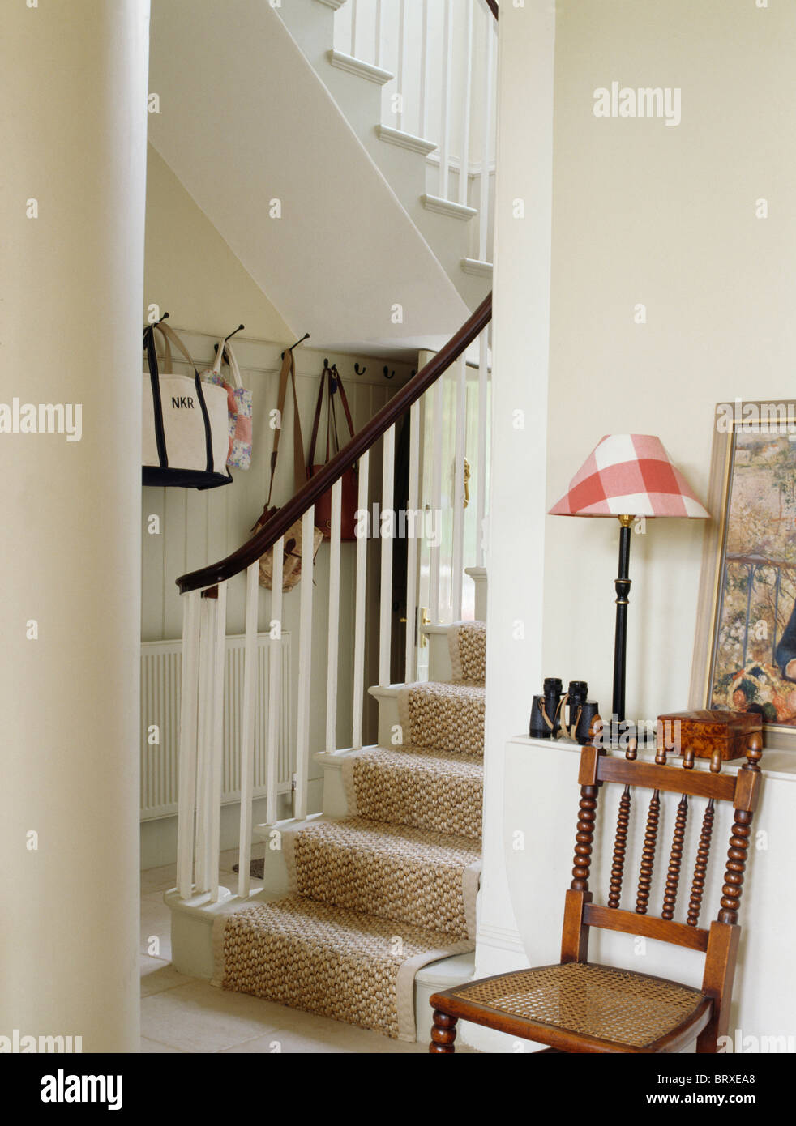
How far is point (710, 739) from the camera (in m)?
2.053
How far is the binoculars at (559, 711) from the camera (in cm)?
229.5
